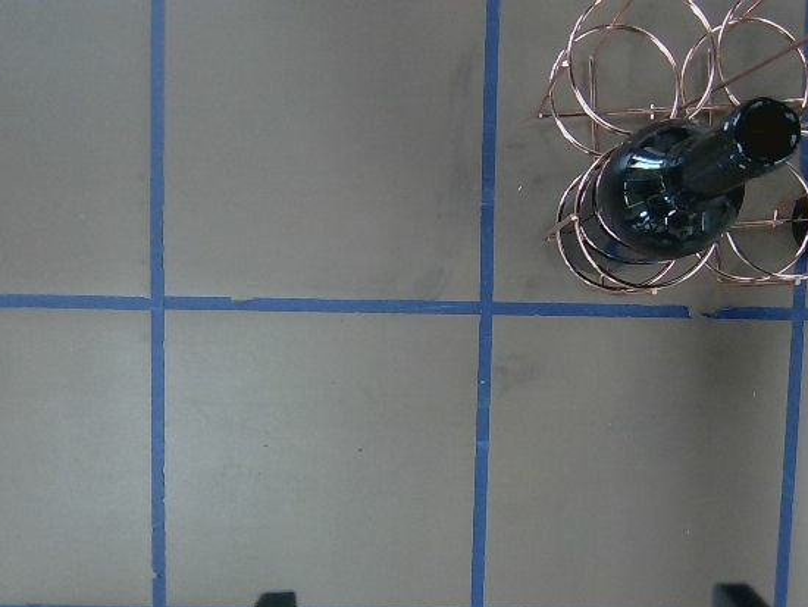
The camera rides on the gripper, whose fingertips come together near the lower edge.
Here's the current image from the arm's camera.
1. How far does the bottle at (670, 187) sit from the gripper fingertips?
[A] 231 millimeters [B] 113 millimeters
A
